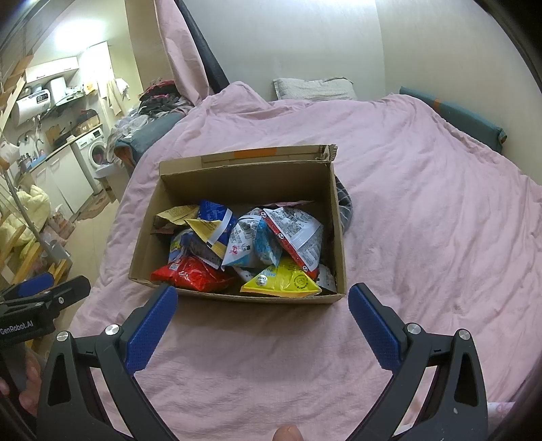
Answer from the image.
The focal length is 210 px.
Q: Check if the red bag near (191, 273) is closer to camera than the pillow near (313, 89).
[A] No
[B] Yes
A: B
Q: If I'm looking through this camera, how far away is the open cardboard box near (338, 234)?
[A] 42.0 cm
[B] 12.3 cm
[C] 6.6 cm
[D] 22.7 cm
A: D
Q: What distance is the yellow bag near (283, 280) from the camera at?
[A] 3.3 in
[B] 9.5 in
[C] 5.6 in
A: B
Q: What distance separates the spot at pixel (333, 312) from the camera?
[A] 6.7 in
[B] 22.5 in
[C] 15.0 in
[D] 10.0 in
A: D
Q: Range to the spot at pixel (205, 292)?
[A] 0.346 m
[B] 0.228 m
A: B
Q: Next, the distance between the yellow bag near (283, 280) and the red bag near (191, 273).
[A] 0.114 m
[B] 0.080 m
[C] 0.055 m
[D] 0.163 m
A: A
